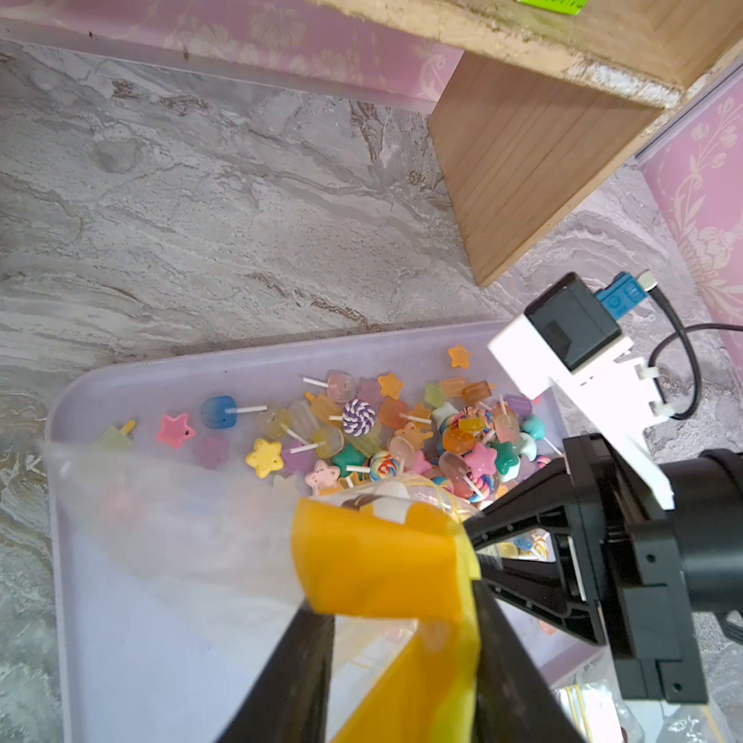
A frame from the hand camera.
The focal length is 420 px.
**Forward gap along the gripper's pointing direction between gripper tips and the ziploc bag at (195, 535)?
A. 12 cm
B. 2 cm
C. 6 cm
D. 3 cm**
A. 12 cm

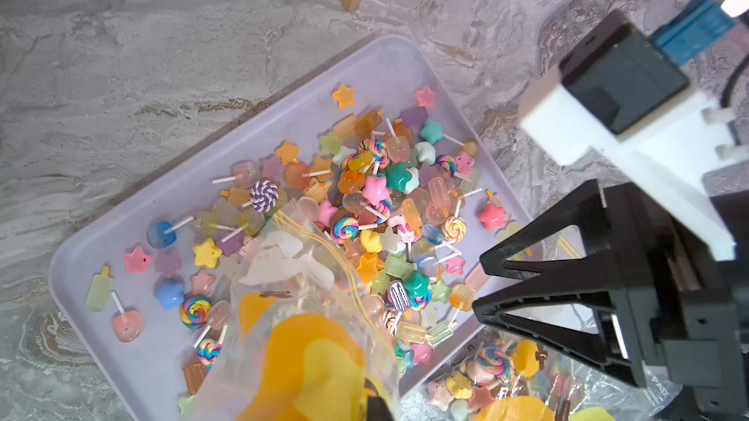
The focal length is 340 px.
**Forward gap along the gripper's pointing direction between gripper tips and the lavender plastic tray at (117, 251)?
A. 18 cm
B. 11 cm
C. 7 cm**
A. 18 cm

